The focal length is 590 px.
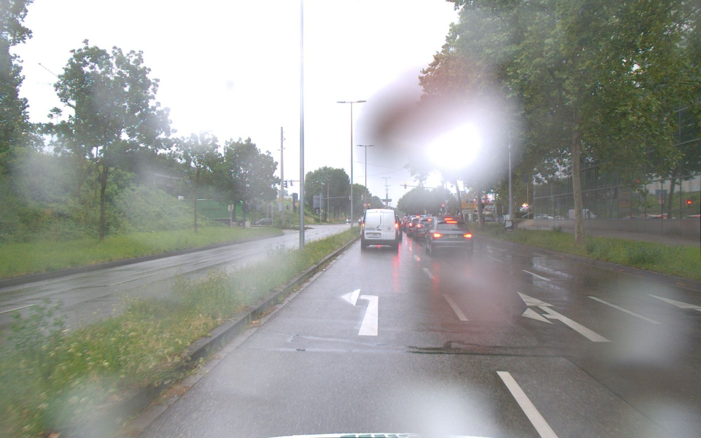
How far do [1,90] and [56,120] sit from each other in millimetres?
13610

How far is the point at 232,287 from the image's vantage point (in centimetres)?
915

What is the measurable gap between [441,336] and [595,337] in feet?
6.62

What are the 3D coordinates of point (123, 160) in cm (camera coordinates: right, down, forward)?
(-1094, -245, 2778)

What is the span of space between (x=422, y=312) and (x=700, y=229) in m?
31.5

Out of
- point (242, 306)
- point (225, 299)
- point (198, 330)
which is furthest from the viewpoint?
point (242, 306)

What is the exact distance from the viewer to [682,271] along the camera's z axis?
14793mm

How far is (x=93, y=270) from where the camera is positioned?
64.8 feet

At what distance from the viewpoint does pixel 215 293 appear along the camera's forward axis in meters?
7.92

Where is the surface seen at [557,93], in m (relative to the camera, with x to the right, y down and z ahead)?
(11.31, -6.51, 33.08)

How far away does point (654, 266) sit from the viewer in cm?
1640

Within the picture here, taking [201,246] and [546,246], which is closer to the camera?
[546,246]

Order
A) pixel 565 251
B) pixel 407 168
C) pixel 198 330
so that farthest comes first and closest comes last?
pixel 407 168 > pixel 565 251 > pixel 198 330

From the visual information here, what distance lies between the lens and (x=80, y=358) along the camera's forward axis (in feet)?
15.7

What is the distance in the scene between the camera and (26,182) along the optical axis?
115 feet

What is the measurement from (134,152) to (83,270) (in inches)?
412

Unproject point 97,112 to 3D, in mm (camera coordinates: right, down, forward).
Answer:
(-11831, -4500, 26928)

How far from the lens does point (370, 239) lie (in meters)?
26.5

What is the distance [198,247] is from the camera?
30857mm

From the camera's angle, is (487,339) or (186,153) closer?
(487,339)

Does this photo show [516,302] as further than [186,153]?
No

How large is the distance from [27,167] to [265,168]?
76.4 ft

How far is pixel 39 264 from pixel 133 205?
2784 cm
